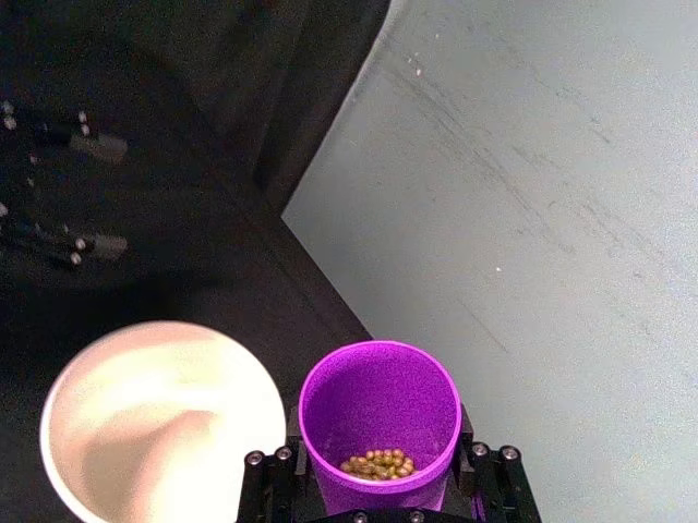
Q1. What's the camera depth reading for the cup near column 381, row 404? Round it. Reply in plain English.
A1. Judging by eye, the cup near column 381, row 404 is 17 cm from the camera.

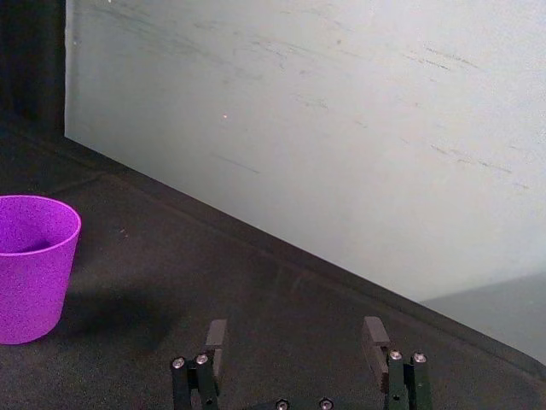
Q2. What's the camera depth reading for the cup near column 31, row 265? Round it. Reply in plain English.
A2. Judging by eye, the cup near column 31, row 265 is 19 cm from the camera.

